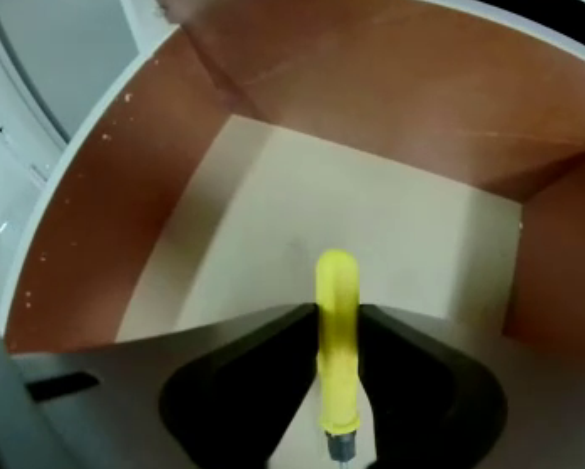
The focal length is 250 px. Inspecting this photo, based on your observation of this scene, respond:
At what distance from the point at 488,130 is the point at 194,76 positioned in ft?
0.68

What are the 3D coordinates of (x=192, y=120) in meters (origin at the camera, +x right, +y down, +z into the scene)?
(-0.085, -0.089, 0.192)

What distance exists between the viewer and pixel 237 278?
0.20m

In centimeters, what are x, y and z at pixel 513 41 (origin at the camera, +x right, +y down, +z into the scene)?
(8.3, -7.2, 5.6)

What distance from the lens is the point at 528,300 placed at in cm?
12.2

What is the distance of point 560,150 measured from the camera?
8.9 centimetres

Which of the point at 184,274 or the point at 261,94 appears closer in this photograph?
the point at 261,94

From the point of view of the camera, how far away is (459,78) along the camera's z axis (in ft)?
0.29

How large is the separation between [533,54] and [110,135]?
226mm

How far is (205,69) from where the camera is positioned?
0.17 meters

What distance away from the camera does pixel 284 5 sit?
0.09m

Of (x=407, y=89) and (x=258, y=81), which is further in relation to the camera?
(x=258, y=81)

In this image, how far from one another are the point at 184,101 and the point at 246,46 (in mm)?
69

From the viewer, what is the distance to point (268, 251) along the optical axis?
196mm

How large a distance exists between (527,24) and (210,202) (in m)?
0.23

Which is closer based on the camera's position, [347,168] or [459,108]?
[459,108]

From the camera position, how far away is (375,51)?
97 millimetres

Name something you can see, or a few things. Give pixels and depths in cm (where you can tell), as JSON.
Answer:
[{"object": "screwdriver", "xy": [338, 355], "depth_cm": 11.4}, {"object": "open drawer", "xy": [96, 241]}]
